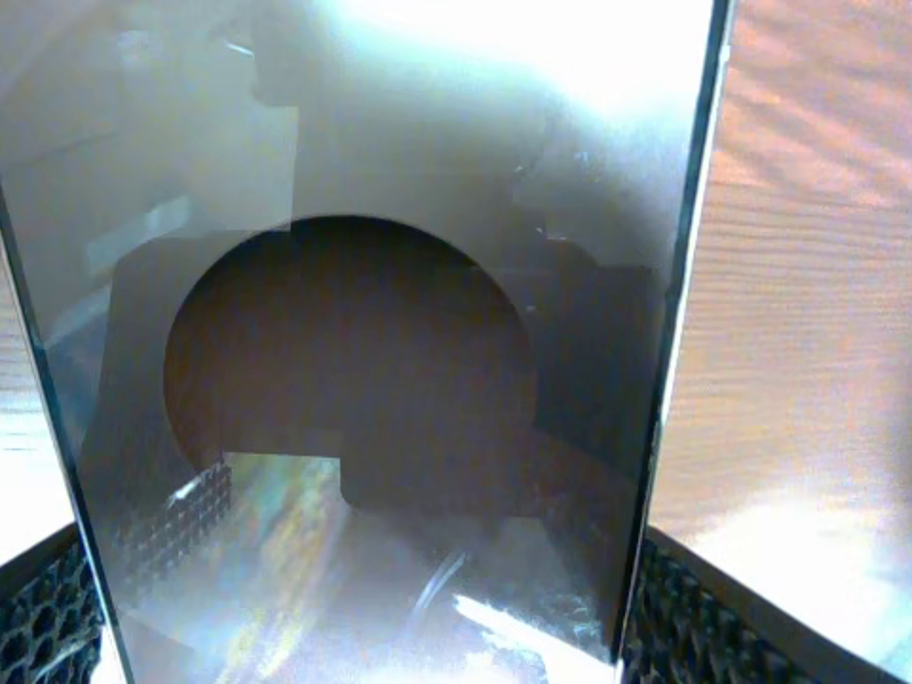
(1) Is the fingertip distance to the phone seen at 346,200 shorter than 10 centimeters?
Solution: Yep
